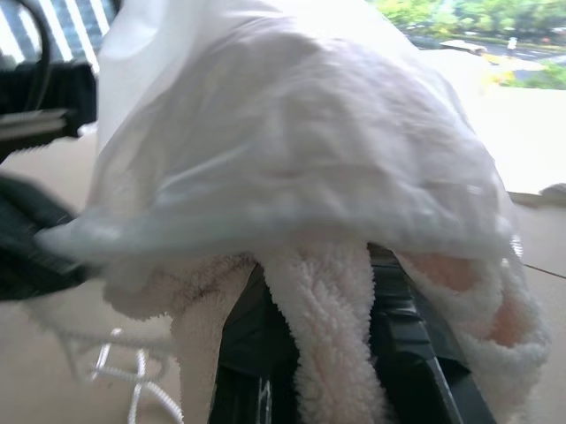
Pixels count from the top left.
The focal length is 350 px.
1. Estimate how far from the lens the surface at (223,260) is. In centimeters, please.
8.3
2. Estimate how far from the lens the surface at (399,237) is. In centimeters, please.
6.5
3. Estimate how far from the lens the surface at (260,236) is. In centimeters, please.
6.3
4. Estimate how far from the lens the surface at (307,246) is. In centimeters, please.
6.2
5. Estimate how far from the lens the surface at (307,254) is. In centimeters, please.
6.1
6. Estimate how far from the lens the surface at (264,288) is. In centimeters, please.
6.1
